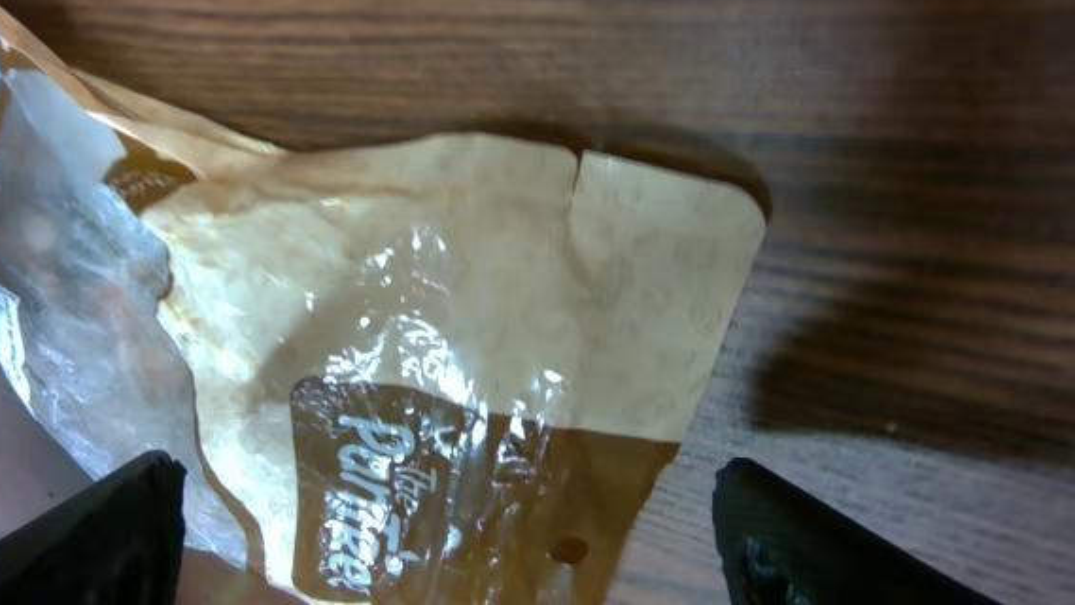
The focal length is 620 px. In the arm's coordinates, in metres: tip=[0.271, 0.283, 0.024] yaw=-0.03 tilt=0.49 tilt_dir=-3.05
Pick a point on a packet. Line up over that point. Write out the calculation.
Packet: at (401, 328)
Where the gripper would land: (514, 413)
Gap right in the picture: about -0.022 m
Gap up in the picture: about 0.011 m
Picture right, in the arm's axes = (cos(yaw), sin(yaw)) = (cos(-0.03), sin(-0.03)) = (1.000, -0.030)
Picture up, in the arm's axes = (-sin(yaw), cos(yaw)) = (0.030, 1.000)
Move = gap right * picture right + gap up * picture up = -0.022 * (1.000, -0.030) + 0.011 * (0.030, 1.000) = (-0.022, 0.012) m
New position = tip + move = (0.271, 0.283) + (-0.022, 0.012) = (0.249, 0.295) m
Length of the move = sqrt((-0.022)^2 + 0.012^2) = 0.025 m
Lined up already (within 0.02 m)? 0.025 >= 0.02, so no
